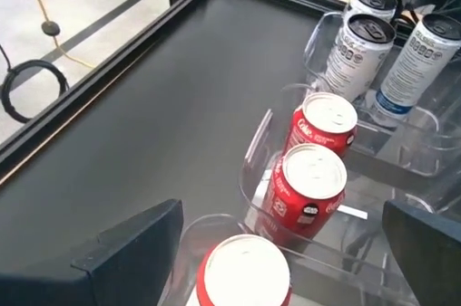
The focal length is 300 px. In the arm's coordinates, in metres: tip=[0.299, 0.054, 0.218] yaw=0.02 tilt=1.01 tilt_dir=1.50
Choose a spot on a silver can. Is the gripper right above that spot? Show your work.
Silver can: at (366, 35)
Where the gripper would land: (255, 284)
Error right in the image ≈ 0.110 m
Error up in the image ≈ 0.243 m
Image right, in the arm's axes = (cos(yaw), sin(yaw)) = (cos(0.02), sin(0.02)) = (1.000, 0.020)
Image up, in the arm's axes = (-sin(yaw), cos(yaw)) = (-0.020, 1.000)
Move = error right · image right + error up · image up = 0.110 · (1.000, 0.020) + 0.243 · (-0.020, 1.000) = (0.105, 0.245) m
Target = tip + move = (0.299, 0.054) + (0.105, 0.245) = (0.404, 0.299) m
Distance to move = √(0.105² + 0.245²) = 0.267 m
Lined up (within 0.02 m)? 0.267 ≥ 0.02, so no
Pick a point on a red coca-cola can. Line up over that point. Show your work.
Red coca-cola can: at (324, 122)
Where the gripper would land: (255, 284)
Error right in the image ≈ 0.063 m
Error up in the image ≈ 0.146 m
Image right, in the arm's axes = (cos(yaw), sin(yaw)) = (cos(0.02), sin(0.02)) = (1.000, 0.020)
Image up, in the arm's axes = (-sin(yaw), cos(yaw)) = (-0.020, 1.000)
Move = error right · image right + error up · image up = 0.063 · (1.000, 0.020) + 0.146 · (-0.020, 1.000) = (0.060, 0.147) m
Target = tip + move = (0.299, 0.054) + (0.060, 0.147) = (0.359, 0.201) m
Distance to move = √(0.060² + 0.147²) = 0.159 m
Lined up already (within 0.02 m)? 0.159 ≥ 0.02, so no
